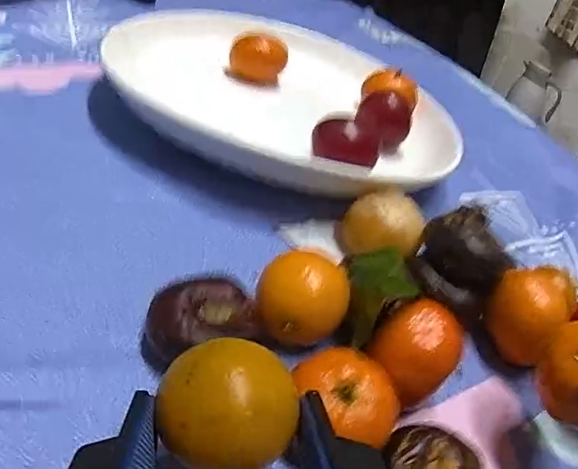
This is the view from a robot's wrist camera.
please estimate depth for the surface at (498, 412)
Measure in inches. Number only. 7.3
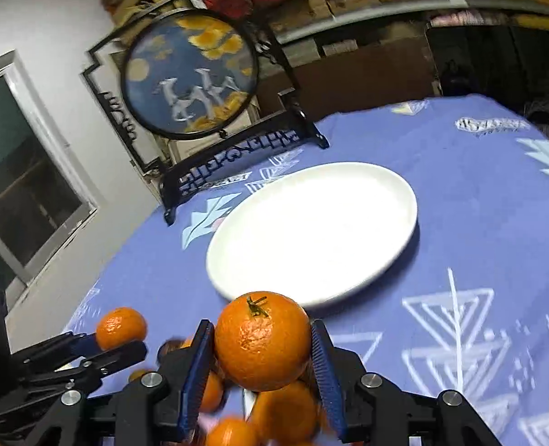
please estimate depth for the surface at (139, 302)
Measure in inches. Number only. 15.5
